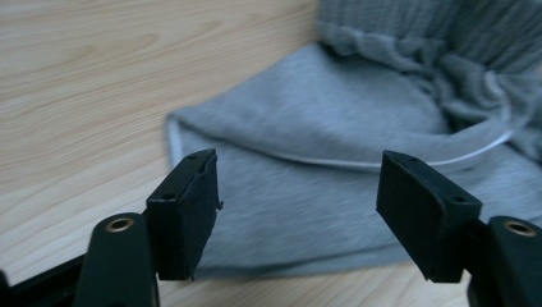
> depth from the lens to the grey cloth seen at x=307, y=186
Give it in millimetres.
~149mm
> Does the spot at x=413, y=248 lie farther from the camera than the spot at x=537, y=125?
no
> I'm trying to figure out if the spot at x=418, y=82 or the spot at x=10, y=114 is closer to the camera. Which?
the spot at x=10, y=114
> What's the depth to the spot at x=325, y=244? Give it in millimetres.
~134mm
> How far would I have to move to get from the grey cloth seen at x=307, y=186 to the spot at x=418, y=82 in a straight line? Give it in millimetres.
~104mm
